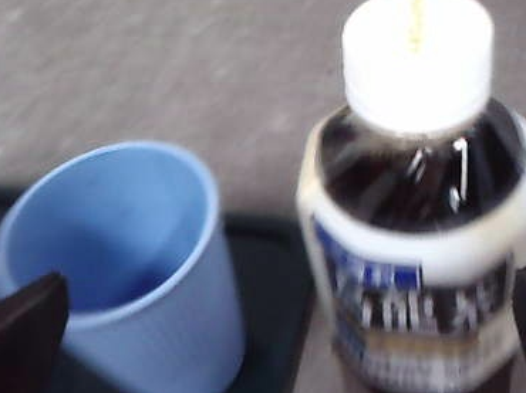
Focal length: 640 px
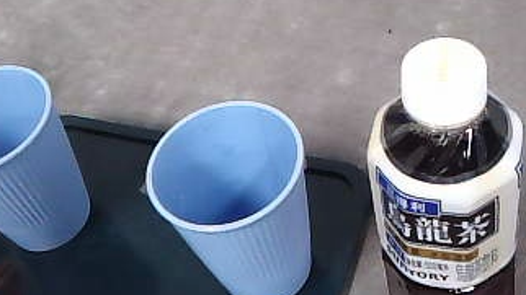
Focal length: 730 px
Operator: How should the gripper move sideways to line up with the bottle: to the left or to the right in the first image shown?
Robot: right
